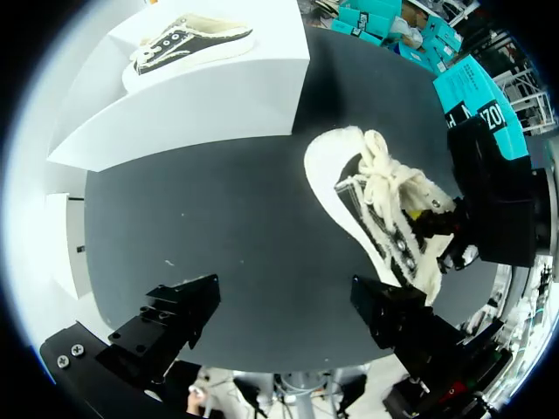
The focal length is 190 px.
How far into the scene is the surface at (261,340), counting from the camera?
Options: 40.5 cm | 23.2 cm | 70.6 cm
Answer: 23.2 cm
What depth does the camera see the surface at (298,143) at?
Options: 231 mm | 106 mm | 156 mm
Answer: 231 mm
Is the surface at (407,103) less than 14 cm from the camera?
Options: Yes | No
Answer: No
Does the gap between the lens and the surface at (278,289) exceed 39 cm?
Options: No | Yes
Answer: No
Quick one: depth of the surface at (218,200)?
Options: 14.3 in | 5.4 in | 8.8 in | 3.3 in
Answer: 8.8 in
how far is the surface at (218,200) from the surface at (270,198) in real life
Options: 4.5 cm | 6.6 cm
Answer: 6.6 cm
